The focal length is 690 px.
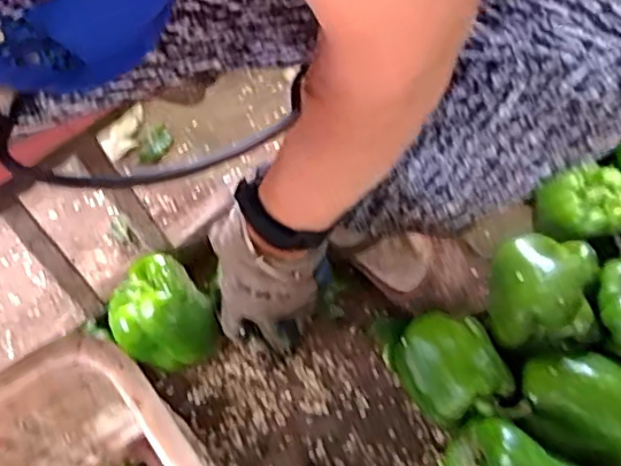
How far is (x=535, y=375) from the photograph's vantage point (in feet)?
1.911

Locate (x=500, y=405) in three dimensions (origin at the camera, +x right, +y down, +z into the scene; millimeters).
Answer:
(151, 138, 587)

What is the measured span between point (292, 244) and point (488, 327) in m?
0.234

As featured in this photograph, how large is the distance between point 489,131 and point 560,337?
0.238 meters

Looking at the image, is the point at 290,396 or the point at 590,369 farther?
the point at 290,396

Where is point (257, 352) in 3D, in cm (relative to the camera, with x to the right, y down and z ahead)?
(-5.1, 10.8, 64.0)

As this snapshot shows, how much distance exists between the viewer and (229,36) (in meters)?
0.323

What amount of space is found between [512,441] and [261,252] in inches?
9.22

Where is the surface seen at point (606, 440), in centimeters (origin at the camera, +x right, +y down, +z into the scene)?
(22.5, 15.8, 57.0)

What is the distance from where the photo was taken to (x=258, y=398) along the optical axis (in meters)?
0.628

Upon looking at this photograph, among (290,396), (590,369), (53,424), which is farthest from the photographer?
(290,396)

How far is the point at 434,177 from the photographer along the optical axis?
512mm

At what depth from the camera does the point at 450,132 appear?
1.521 ft

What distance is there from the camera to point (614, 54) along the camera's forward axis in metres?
0.362

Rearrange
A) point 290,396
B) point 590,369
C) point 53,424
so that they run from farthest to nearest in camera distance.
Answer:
point 290,396 → point 590,369 → point 53,424

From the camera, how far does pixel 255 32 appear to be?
13.01 inches

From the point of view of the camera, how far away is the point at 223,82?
0.743m

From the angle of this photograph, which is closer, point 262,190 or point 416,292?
point 262,190

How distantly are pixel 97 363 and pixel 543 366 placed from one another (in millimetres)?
375

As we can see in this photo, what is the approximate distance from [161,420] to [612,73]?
0.295 meters

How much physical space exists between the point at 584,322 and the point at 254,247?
28.3 cm

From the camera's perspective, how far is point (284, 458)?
0.612 metres

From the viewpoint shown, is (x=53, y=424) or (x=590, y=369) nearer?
(x=53, y=424)
